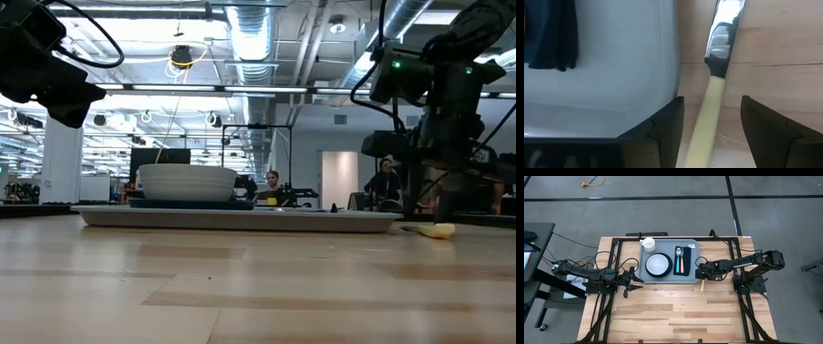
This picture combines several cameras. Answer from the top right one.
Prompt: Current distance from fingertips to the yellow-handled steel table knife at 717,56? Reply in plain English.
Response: That's about 3.0 centimeters.

